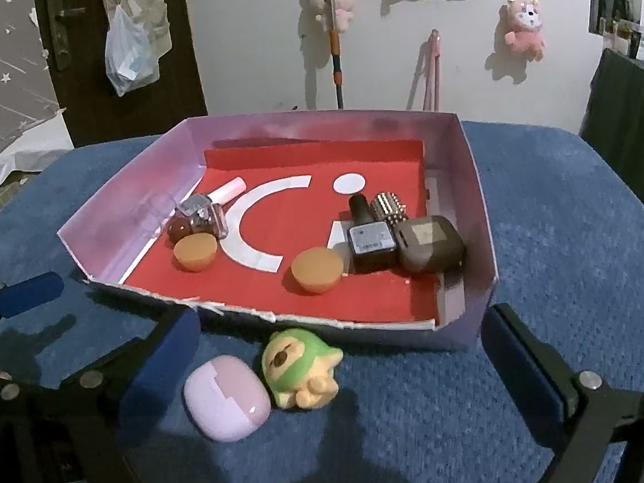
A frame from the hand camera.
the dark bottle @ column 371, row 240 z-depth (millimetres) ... 250
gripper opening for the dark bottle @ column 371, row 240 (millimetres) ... 32
